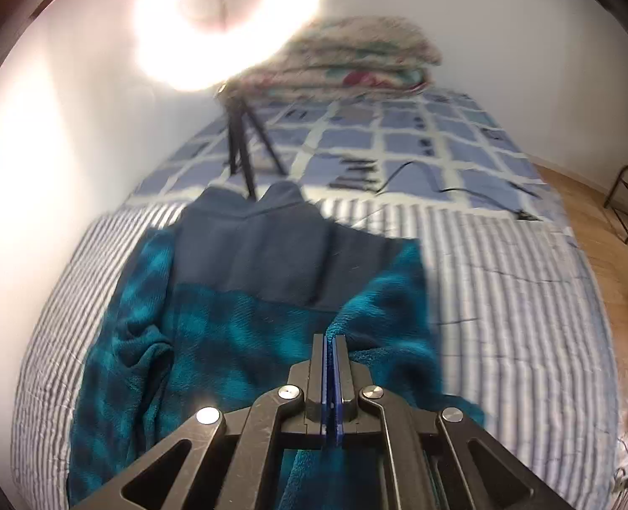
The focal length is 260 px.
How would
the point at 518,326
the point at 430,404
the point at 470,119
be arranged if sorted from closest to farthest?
1. the point at 430,404
2. the point at 518,326
3. the point at 470,119

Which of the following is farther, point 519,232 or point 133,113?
point 133,113

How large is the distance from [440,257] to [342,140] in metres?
0.37

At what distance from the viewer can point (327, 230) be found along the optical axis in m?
0.30

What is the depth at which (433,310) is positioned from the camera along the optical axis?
23.5cm

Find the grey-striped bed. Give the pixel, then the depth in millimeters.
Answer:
(511, 296), 231 millimeters

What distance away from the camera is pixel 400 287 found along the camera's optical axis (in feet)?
0.67

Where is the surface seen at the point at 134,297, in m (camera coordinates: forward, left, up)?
(0.238, 0.201, -0.044)

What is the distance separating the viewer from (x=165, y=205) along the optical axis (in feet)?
1.37

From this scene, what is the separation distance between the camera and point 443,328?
22.1 cm

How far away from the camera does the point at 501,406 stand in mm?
157

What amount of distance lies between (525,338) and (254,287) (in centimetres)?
29.4

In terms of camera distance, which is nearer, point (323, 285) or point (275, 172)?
point (323, 285)

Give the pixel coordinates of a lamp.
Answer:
(226, 28)

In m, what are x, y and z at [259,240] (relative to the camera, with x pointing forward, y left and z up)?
(0.296, 0.063, 0.017)

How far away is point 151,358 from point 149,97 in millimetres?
740

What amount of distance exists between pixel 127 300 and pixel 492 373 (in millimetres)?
388

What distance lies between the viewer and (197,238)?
312 mm

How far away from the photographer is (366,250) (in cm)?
28.8
